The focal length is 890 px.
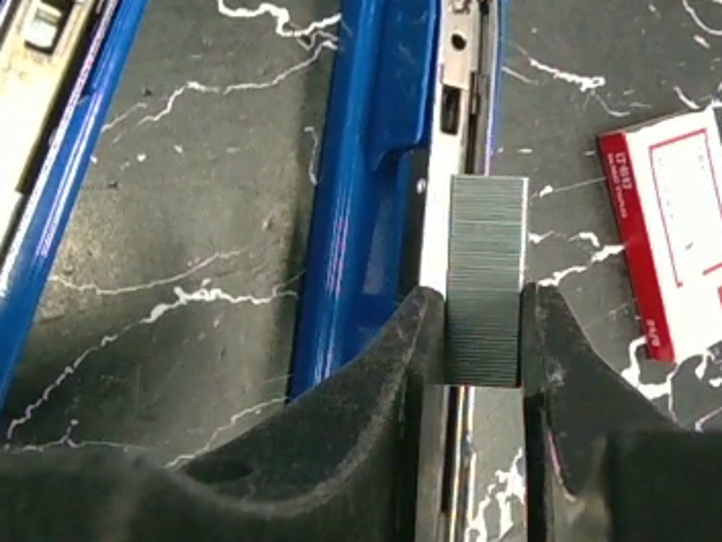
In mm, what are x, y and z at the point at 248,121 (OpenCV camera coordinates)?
(-24, -33, 200)

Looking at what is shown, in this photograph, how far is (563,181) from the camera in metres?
0.24

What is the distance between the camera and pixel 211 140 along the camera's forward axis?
19.6cm

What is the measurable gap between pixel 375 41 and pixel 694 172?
0.11 m

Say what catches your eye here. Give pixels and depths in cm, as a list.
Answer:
- staples [489, 258]: 14.4 cm
- red label [682, 236]: 24.6 cm

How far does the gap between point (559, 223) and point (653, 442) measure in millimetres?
212

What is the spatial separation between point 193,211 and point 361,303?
4.0 cm

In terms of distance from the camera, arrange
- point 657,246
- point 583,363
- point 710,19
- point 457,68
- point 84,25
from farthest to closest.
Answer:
point 710,19, point 657,246, point 457,68, point 84,25, point 583,363

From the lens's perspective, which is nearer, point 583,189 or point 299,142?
point 299,142

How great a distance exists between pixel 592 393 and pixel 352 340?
0.11 metres

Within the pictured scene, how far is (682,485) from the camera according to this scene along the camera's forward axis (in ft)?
0.10

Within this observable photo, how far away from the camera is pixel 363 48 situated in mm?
203

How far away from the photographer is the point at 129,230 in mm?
189

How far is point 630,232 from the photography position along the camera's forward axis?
246 millimetres

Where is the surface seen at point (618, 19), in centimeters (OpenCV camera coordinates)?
(7.6, -7.5, 25.0)

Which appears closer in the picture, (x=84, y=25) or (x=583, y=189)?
(x=84, y=25)

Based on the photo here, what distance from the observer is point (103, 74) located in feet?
0.54

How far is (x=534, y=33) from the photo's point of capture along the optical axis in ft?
0.77
